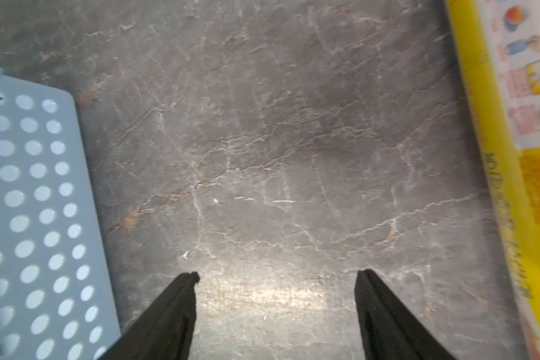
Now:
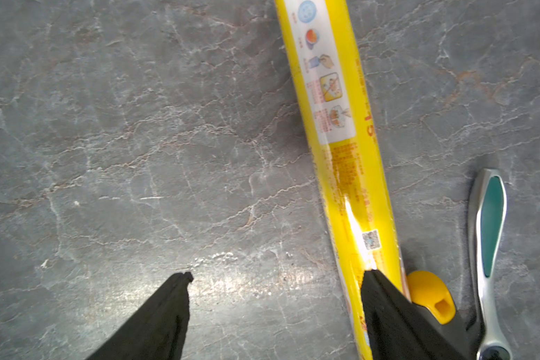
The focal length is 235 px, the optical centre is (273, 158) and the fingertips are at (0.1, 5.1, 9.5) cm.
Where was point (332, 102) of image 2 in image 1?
out of view
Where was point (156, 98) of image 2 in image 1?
[294, 101]
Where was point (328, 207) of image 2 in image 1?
[516, 230]
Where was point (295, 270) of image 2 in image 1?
[446, 301]
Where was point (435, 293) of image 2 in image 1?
out of view
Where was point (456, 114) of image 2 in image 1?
out of view
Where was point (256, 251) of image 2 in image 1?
[397, 272]
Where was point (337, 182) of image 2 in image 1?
out of view
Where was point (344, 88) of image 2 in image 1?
out of view
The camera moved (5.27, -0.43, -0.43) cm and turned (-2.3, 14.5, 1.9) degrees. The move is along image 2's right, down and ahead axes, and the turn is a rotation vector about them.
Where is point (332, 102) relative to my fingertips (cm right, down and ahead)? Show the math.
Match in image 1: out of view, so can't triangulate
Depth by eye ~ 12.7 cm
Right of the camera ~ 3.2 cm
Down from the camera ~ -2.8 cm
Offset = (right, down, depth) - fingertips = (3.2, -2.8, 12.7) - (0.1, 5.1, 9.5) = (3.1, -7.9, 3.2) cm
Between the fingers? no
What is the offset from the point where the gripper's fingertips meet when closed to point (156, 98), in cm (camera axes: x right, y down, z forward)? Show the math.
Match in image 1: (294, 101)
Lens distortion: small
Without the rotation = (294, 101) rotated by (2.3, -14.5, -1.9) degrees = (232, 91)
Disparity in x = 232 - 156 = 76 px
Pixels from centre = 232 - 273 = -41 px
Depth = (focal length * move right - pixels from centre * move ahead) / disparity = (235 * 5.27 - (-41) * (-0.43)) / 76 = (1238.45 - 17.63) / 76 = 1220.82 / 76 = 16.1 cm
Right of the camera ~ -8.0 cm
Down from the camera ~ -3.8 cm
Offset = (right, down, depth) - fingertips = (-8.0, -3.8, 16.1) - (0.1, 5.1, 9.5) = (-8.1, -8.9, 6.6) cm
Between the fingers? no
